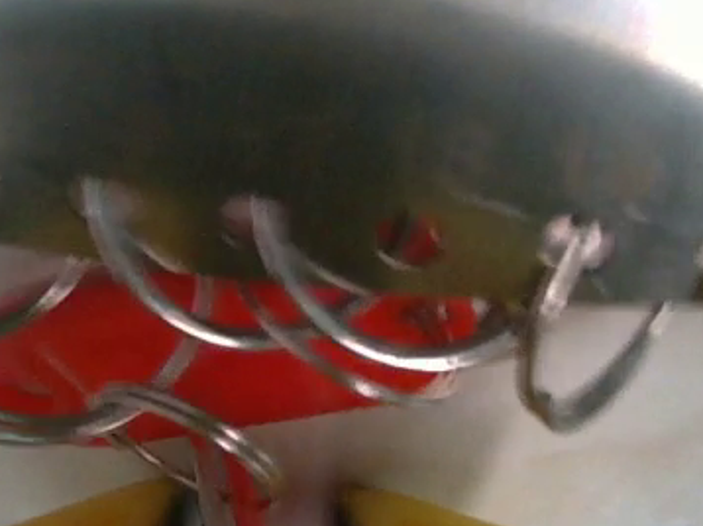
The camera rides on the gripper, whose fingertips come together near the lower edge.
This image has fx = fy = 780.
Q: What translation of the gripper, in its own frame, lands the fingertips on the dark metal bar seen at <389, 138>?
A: Right 9 millimetres, then up 54 millimetres, then back 17 millimetres.
